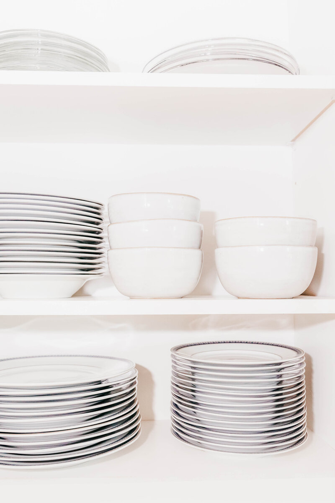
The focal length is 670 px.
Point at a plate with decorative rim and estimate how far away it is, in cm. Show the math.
Pixel: (237, 425)
Endpoints: (171, 414), (305, 420)
Size in the image = sqrt((305 - 171)**2 + (420 - 414)**2) = 134 px
Physical size ~ 20.0 cm
Distance = focal length * physical size / size in the image = 670 * 20.0 / 134 = 100.0 cm
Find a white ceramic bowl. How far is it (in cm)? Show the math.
Pixel: (266, 270)
Endpoints: (218, 270), (314, 269)
Size in the image = sqrt((314 - 218)**2 + (270 - 269)**2) = 96 px
Physical size ~ 14.0 cm
Distance = focal length * physical size / size in the image = 670 * 14.0 / 96 = 97.7 cm
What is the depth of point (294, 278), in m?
0.97
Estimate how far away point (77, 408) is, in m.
0.96
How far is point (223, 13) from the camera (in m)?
1.22
